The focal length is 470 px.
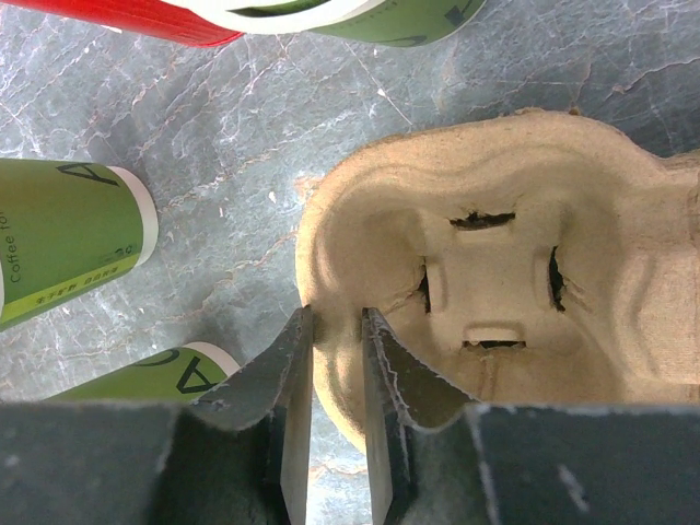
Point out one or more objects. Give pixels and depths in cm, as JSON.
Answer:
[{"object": "brown pulp cup carrier", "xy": [538, 273], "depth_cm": 16.2}]

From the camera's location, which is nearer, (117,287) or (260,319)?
(260,319)

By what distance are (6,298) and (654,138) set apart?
251 mm

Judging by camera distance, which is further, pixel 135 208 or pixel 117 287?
pixel 117 287

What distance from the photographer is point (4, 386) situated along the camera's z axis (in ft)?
1.23

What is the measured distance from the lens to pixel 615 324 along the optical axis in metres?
0.12

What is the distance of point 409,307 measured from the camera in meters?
0.17

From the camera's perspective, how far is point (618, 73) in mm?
168

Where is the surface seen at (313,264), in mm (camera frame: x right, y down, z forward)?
(-11, 0, 142)

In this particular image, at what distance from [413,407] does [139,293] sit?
0.26 meters

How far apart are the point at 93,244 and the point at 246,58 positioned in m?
0.12

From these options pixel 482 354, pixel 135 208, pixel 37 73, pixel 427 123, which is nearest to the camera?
pixel 482 354

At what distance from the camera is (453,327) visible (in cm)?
17.2

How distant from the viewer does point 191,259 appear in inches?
10.42

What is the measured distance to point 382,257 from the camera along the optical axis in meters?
0.16

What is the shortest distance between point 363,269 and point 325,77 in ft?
0.34

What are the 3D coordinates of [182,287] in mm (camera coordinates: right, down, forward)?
(-97, 14, 273)

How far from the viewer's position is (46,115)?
282 mm
